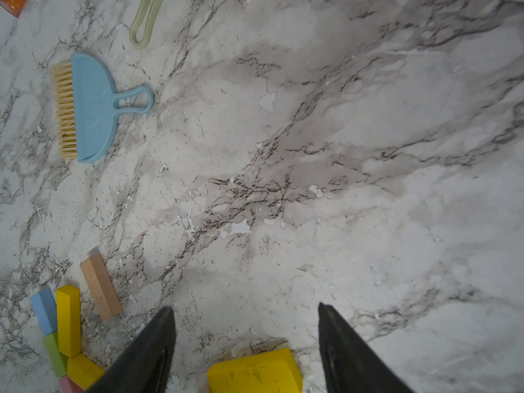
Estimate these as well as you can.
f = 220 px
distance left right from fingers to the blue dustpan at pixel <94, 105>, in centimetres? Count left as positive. +17.6
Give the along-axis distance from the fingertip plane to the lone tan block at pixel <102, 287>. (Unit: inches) 5.2
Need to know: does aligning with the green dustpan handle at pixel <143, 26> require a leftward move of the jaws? Yes.
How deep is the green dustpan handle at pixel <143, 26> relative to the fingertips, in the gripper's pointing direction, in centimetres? 21.6
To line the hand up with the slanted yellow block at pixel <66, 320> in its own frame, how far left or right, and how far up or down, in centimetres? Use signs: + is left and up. +24.4, -19.5
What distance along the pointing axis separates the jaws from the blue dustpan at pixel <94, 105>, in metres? 0.213
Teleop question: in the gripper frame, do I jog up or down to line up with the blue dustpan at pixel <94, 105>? up
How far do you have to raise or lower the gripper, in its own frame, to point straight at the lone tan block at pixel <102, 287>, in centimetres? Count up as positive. -13.0
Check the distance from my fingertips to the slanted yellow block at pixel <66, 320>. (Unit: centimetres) 34.1
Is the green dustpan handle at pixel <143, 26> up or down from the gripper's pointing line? up
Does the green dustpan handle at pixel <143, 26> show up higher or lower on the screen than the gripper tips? Higher.
